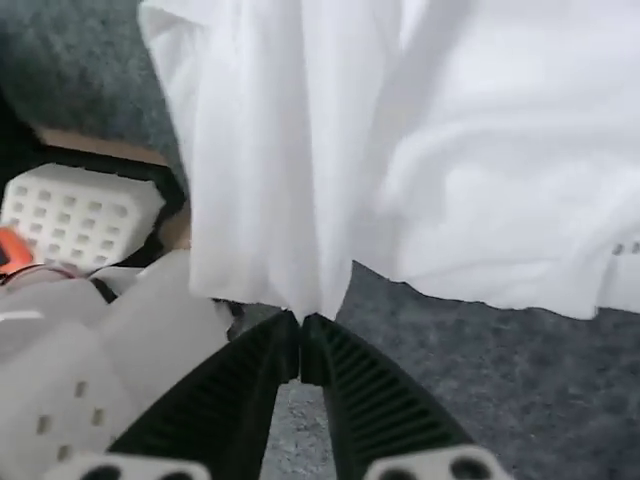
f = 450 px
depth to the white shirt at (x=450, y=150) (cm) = 12.9
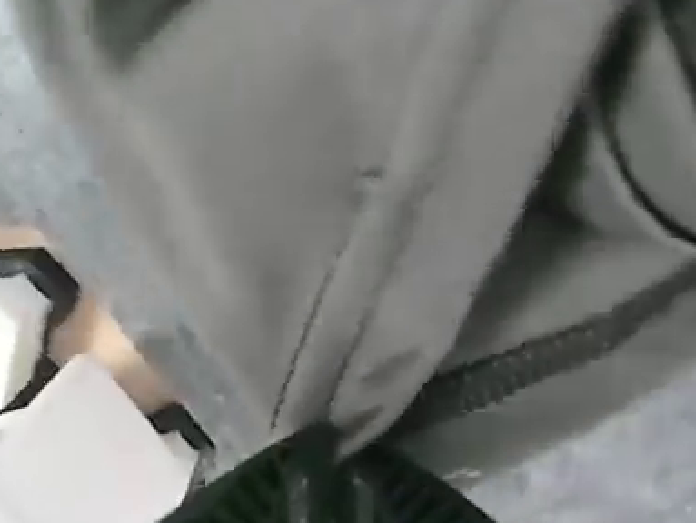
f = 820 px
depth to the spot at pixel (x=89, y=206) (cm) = 19.6
